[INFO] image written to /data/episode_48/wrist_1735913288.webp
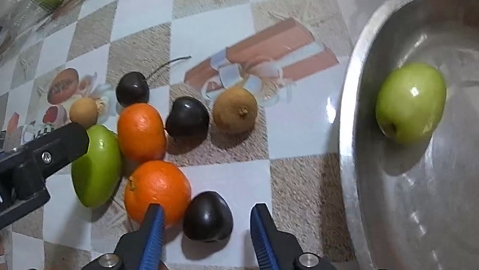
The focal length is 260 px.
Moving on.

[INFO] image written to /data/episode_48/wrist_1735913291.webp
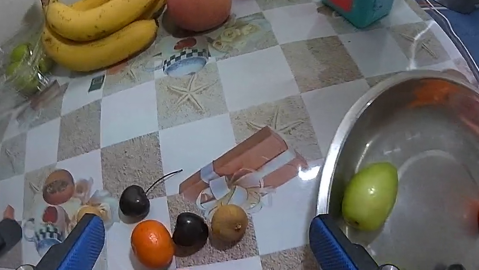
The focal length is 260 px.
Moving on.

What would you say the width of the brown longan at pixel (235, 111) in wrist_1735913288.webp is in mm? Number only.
26
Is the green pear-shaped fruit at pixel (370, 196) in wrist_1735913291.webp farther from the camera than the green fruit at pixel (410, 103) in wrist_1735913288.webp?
yes
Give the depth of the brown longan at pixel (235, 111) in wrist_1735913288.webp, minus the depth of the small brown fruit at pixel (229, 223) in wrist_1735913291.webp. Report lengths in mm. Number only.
-33
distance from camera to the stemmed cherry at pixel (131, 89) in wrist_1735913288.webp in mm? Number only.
182
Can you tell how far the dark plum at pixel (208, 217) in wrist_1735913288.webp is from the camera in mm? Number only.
130
